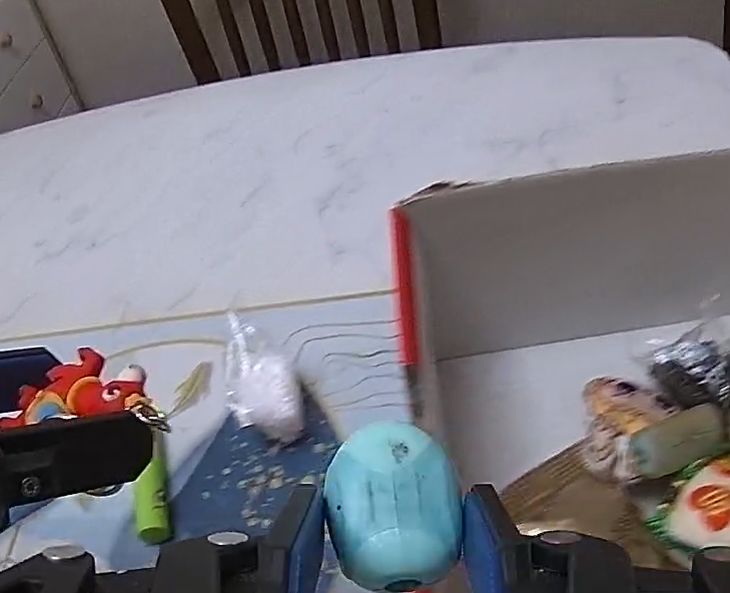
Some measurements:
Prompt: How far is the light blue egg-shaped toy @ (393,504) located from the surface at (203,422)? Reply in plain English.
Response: roughly 29.4 cm

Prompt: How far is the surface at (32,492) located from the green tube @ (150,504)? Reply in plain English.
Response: roughly 21.8 cm

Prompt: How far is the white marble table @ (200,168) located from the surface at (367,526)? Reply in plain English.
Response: roughly 49.9 cm

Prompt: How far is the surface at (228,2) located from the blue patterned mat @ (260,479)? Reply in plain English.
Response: roughly 102.1 cm

